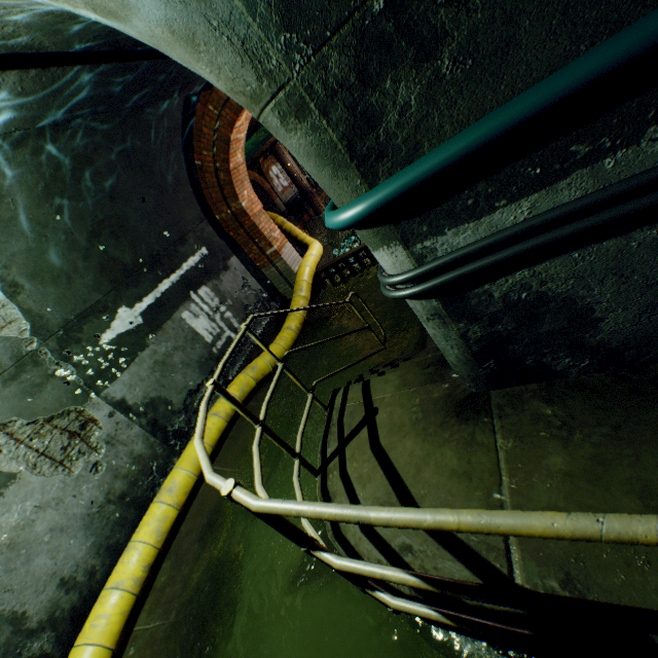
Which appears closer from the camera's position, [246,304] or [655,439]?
[655,439]

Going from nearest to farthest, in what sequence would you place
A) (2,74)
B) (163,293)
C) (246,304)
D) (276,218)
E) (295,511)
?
1. (295,511)
2. (2,74)
3. (163,293)
4. (246,304)
5. (276,218)

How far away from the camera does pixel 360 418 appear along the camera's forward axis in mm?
3008

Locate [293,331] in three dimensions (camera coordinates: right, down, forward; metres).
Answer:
(-0.74, 0.05, 6.90)

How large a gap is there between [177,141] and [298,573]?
6941mm

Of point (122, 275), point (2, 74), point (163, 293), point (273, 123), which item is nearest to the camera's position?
point (273, 123)

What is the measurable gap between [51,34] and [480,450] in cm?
442

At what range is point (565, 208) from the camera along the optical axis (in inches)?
56.4

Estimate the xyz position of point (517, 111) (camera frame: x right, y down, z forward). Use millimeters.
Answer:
(689, -795, 1202)

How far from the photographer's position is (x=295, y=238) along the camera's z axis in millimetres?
10414

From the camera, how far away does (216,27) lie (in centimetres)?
125

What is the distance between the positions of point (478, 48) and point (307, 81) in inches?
25.7

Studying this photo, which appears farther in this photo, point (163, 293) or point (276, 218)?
point (276, 218)

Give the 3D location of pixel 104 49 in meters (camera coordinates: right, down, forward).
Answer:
(-2.21, -2.75, 3.24)

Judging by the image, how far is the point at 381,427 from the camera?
2.78 metres

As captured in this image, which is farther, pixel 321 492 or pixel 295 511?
pixel 321 492

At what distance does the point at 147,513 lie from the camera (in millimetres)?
4344

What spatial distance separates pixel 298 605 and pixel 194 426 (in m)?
3.30

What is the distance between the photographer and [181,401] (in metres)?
5.54

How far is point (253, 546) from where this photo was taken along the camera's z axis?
4.00m

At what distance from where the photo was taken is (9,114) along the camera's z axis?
2.91 meters

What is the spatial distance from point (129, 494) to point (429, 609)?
4.52 m

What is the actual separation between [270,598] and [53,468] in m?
2.98
